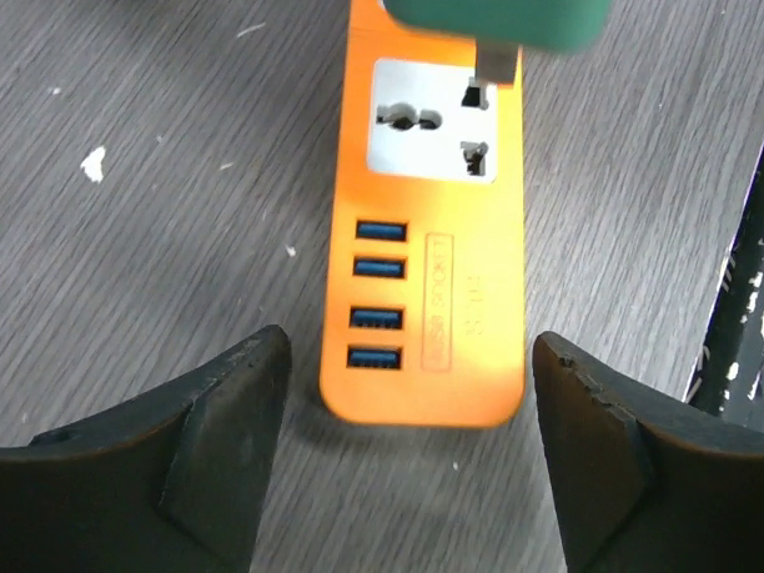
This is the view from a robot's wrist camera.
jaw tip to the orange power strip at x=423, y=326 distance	2 cm.
